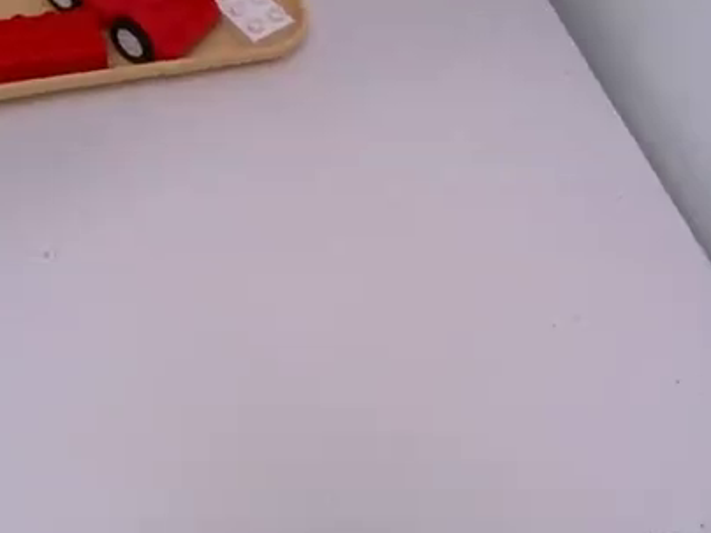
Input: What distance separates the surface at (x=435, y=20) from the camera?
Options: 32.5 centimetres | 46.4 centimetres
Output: 46.4 centimetres
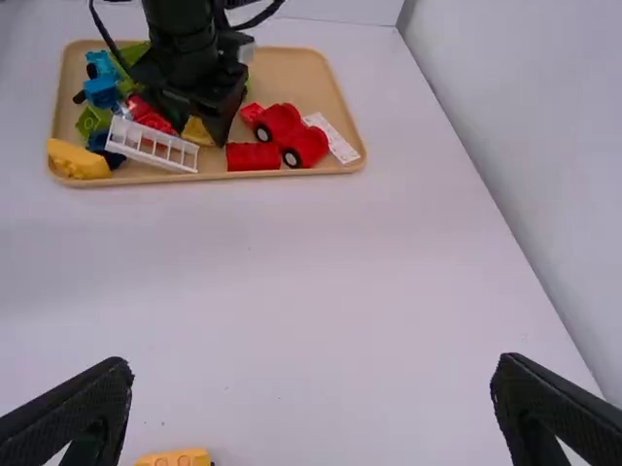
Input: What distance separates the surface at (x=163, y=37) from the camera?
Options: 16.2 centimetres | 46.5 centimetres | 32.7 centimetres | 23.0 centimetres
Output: 32.7 centimetres
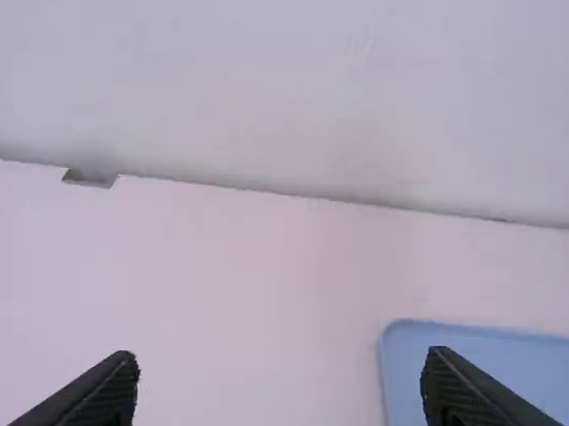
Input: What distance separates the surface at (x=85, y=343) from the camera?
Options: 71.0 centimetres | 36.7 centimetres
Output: 36.7 centimetres
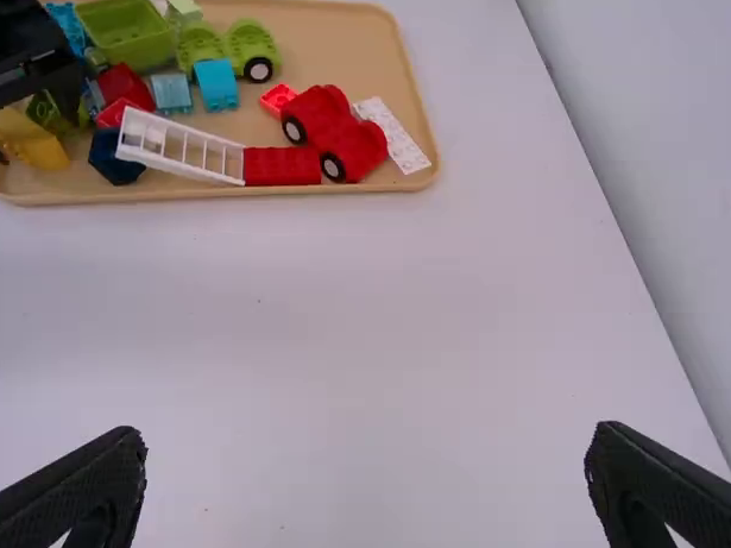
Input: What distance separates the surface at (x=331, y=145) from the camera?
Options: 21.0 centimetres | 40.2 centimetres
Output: 40.2 centimetres
